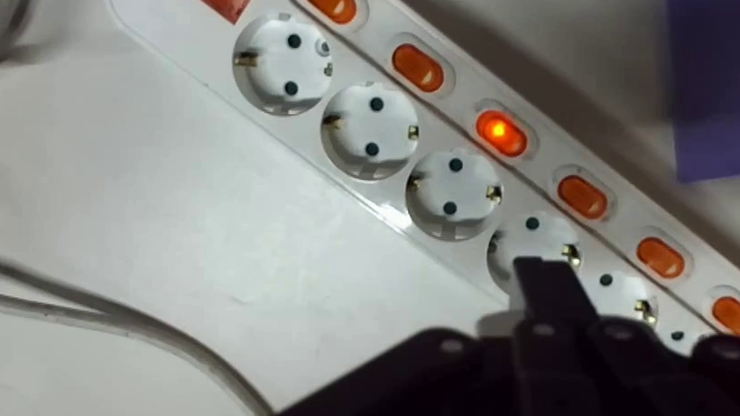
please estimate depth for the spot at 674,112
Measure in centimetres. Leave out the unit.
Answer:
28.7
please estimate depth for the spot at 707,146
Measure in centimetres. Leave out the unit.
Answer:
28.8
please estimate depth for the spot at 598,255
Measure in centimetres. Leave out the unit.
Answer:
26.4
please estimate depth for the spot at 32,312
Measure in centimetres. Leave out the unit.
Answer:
32.3
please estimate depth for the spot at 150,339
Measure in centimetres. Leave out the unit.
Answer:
33.2
